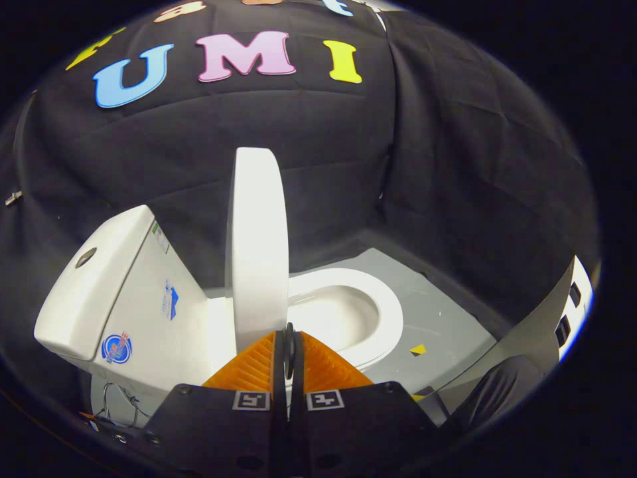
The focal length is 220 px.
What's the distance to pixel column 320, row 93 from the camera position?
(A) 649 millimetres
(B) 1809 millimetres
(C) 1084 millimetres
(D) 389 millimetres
A
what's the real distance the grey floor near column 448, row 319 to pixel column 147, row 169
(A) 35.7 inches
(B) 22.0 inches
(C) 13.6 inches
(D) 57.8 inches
D
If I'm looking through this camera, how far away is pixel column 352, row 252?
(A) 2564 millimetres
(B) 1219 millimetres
B
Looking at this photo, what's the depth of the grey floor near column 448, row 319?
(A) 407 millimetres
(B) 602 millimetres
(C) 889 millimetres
C
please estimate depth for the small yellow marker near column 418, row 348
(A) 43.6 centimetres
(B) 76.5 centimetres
B
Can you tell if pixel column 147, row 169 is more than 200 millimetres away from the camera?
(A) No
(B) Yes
B
